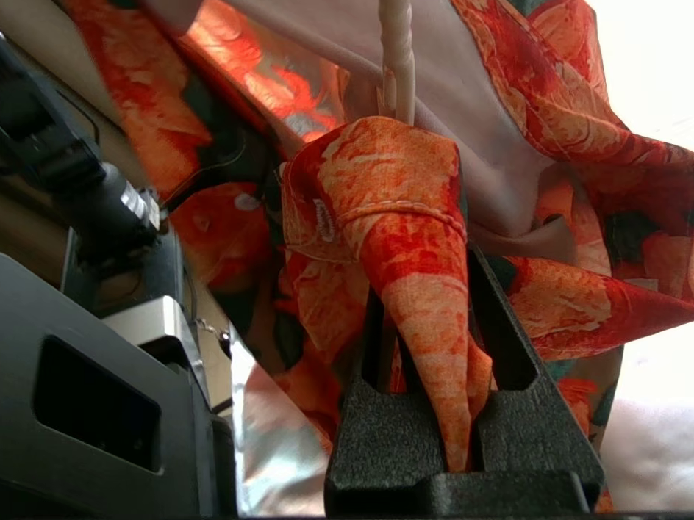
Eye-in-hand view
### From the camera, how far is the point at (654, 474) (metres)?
Around 0.278 m.

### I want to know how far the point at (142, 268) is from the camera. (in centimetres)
Around 60.3 cm.

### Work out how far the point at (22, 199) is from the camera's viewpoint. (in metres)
Around 1.436 m.

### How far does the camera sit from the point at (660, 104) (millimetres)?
Around 413 mm.

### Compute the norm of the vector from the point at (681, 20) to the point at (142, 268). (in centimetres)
Around 66.1 cm.

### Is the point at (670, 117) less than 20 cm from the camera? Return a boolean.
False

